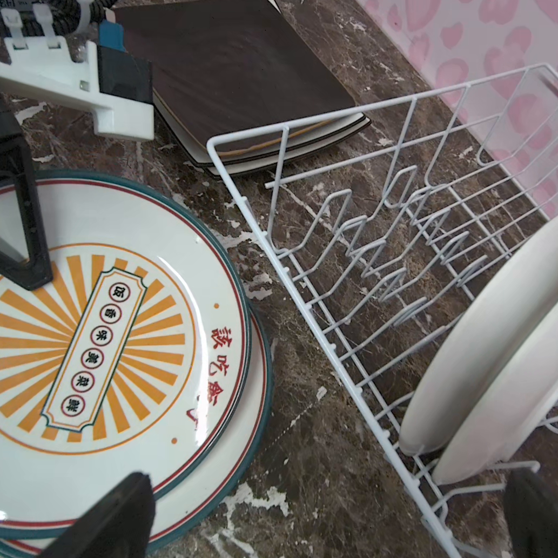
Ignoring the half of the frame that the part of the larger round plate at <185, 506> is in, which half remains to look at, right or left? right
With col = 1 - int(2 * x / width), which index would the dish rack at <387, 259> get, column 1 or column 0? column 0
If the robot turned its wrist camera as little as possible so that the dish rack at <387, 259> just slipped out of view, would it turn left or right? left
